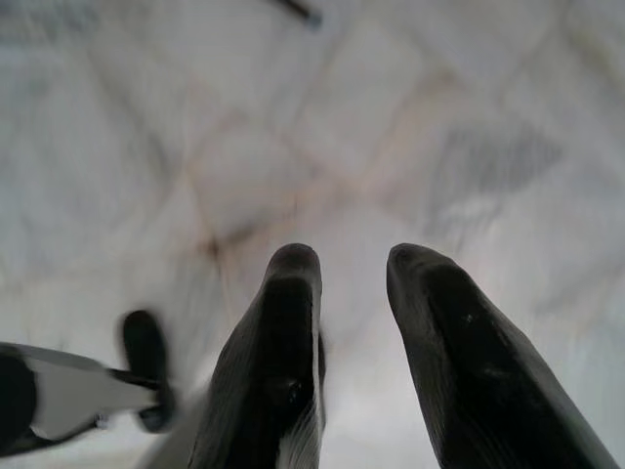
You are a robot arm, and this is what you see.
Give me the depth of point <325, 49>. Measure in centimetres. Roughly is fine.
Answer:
70 cm, roughly.
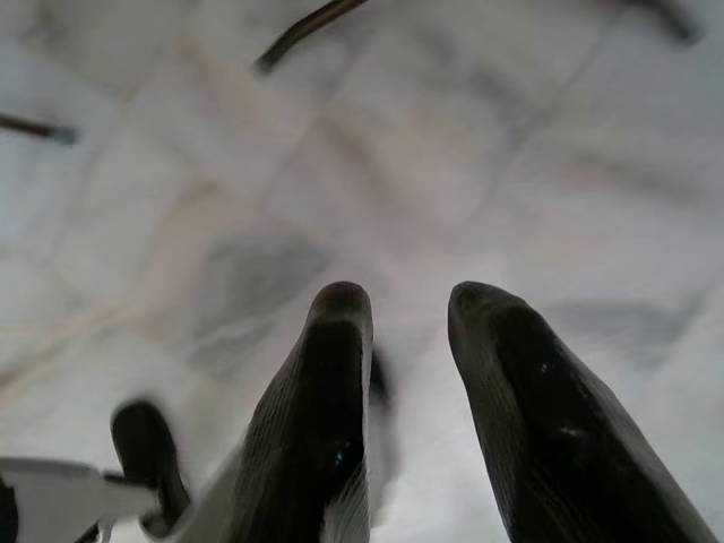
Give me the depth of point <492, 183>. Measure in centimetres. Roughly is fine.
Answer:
66 cm, roughly.
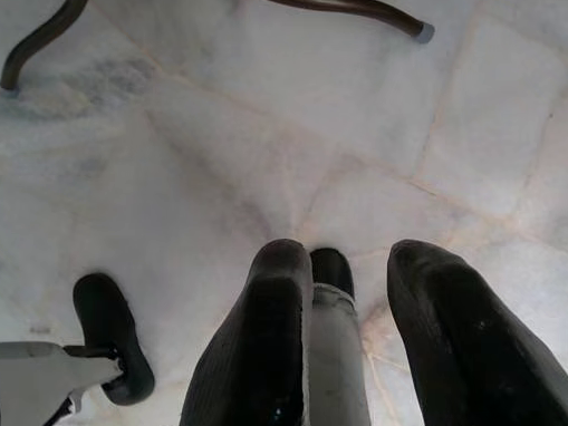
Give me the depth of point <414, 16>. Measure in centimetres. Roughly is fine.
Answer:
65 cm, roughly.
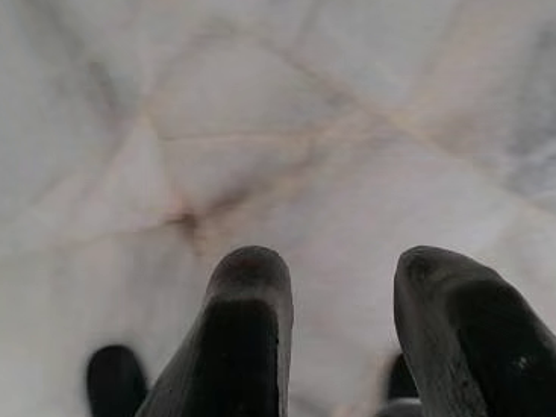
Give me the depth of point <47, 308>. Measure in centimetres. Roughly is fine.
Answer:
70 cm, roughly.
